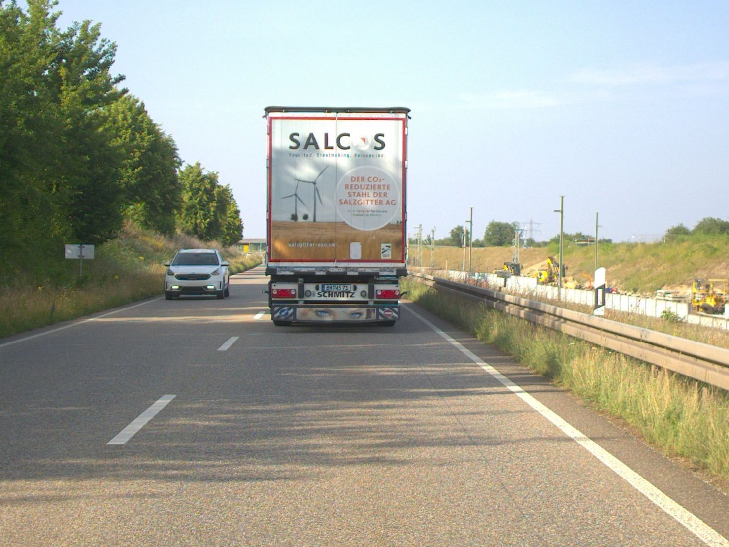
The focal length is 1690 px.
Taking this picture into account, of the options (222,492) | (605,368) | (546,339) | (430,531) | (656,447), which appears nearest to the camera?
(430,531)

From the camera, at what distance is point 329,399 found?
17.3m

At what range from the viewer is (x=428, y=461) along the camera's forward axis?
40.6 ft

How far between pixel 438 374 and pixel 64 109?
3930 cm

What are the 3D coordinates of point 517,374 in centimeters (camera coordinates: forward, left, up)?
(2093, -190, -124)

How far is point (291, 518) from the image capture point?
975cm

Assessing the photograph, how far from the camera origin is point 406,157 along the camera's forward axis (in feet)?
97.0

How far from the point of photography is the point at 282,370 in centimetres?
2141

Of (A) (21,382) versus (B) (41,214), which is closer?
(A) (21,382)

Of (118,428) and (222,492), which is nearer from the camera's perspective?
(222,492)

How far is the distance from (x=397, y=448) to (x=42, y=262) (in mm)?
42926

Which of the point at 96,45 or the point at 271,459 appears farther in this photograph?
the point at 96,45

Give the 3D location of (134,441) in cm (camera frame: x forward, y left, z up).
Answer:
(1338, 183, -132)

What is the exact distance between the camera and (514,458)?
12.6 metres

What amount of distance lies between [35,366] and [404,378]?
209 inches

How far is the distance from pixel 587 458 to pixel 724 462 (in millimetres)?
1581

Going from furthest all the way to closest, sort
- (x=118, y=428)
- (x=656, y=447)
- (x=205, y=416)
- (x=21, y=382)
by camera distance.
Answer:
(x=21, y=382) → (x=205, y=416) → (x=118, y=428) → (x=656, y=447)

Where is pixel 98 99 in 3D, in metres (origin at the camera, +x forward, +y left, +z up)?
(56.76, 8.96, 5.82)

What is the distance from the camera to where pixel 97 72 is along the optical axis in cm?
5895

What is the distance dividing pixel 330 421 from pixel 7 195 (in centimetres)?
3299

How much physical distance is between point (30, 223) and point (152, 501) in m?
41.1

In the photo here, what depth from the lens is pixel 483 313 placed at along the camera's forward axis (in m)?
32.4

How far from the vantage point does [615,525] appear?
9503 millimetres
